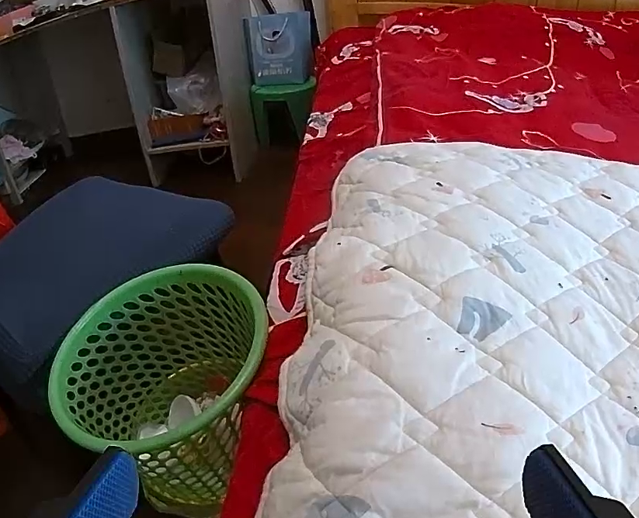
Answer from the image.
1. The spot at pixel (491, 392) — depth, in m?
0.301 meters
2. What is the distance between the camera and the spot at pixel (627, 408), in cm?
29.0 centimeters
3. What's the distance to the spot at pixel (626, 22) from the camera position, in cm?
132.5 centimeters
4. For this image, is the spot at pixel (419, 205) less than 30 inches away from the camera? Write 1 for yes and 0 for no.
1
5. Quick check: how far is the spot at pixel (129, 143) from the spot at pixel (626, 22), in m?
2.217 meters
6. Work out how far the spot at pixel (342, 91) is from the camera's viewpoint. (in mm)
1121 millimeters
